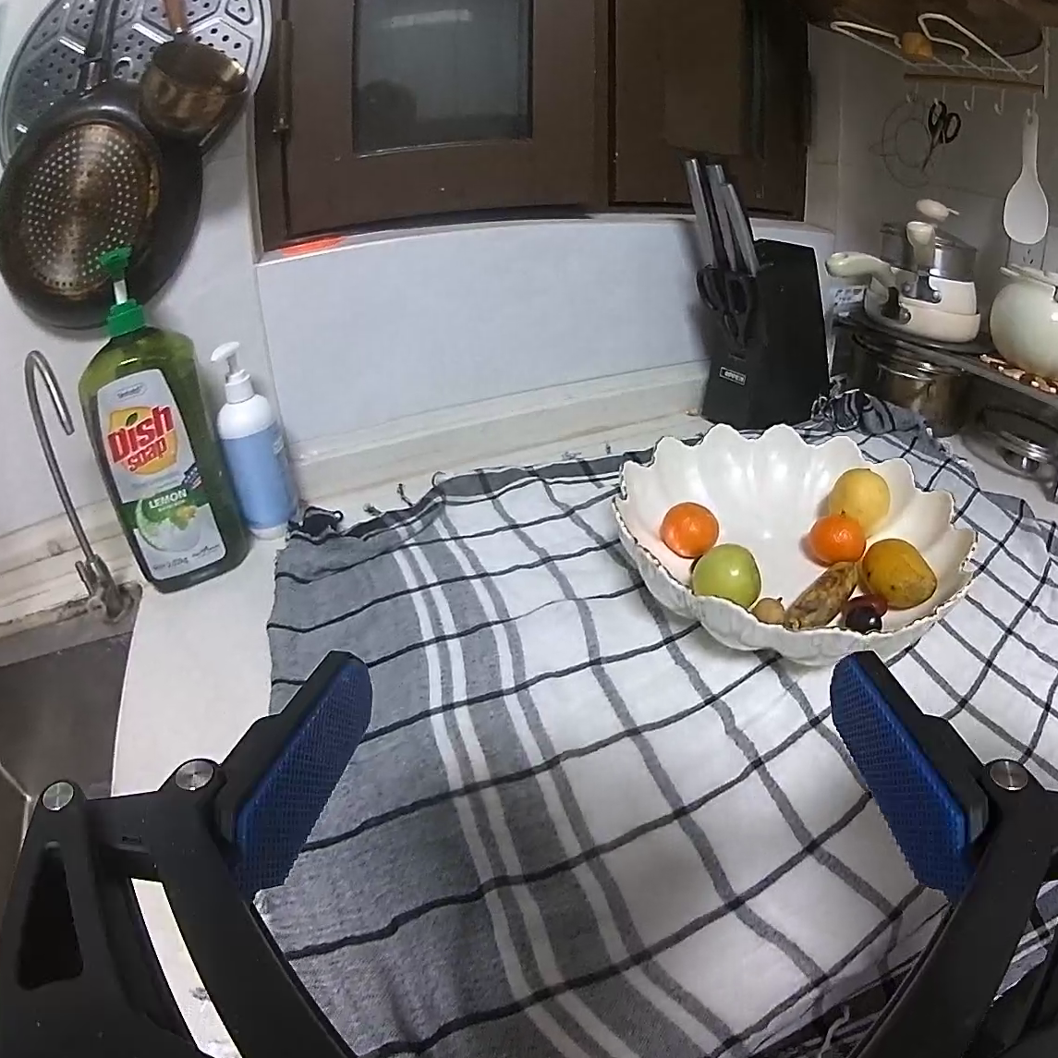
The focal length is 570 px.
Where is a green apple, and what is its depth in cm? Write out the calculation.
Pixel: (727, 569)
Endpoints: (695, 563), (761, 581)
Size in the image = sqrt((761 - 695)^2 + (581 - 563)^2) = 68 px
Real size: about 4.7 cm
Depth = focal length * real size / size in the image = 570 * 4.7 / 68 = 39.4 cm
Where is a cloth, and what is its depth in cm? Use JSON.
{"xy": [599, 832], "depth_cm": 25.8}
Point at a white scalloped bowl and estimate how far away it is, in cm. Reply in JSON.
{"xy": [769, 486], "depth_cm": 51.6}
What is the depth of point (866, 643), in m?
0.298
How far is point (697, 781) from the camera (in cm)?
28.4
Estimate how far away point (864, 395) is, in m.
0.685
